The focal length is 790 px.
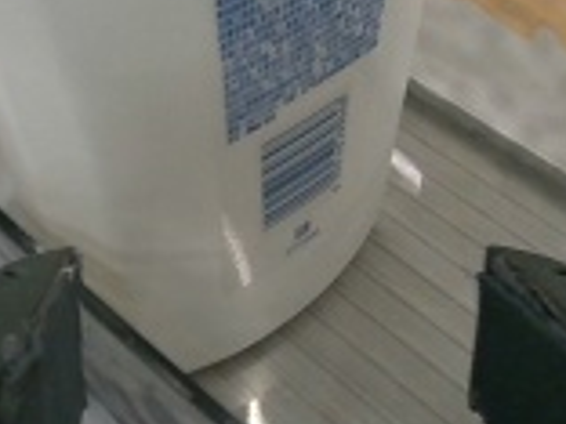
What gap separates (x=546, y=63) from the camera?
23.3 cm

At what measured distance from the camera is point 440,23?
252 mm

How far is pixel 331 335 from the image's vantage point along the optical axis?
8.47 inches

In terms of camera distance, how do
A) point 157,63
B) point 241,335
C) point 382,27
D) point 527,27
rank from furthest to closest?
point 527,27, point 241,335, point 382,27, point 157,63

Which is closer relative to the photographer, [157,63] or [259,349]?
[157,63]

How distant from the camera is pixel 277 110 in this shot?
0.14 meters

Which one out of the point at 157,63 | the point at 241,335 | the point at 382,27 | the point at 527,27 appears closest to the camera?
the point at 157,63

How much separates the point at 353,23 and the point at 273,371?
0.10 metres

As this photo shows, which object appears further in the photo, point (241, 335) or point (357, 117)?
point (241, 335)

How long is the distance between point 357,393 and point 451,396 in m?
0.02

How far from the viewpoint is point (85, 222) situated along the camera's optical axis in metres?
0.14

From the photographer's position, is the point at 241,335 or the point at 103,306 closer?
the point at 103,306

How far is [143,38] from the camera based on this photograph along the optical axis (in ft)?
0.38

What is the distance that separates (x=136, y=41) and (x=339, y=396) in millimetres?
121

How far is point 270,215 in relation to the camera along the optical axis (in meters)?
0.17

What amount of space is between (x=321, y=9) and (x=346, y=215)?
7.0cm

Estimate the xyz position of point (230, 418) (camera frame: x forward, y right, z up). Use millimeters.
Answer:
(122, -8, -32)

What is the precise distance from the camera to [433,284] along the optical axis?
0.742ft

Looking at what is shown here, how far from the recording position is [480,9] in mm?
238

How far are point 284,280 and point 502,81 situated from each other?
10.4 cm

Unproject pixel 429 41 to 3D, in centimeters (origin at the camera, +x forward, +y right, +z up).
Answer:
(25.9, 4.6, 5.4)

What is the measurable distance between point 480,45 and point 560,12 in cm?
3.0

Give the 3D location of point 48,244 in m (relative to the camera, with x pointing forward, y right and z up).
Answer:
(0.155, -0.047, -0.007)
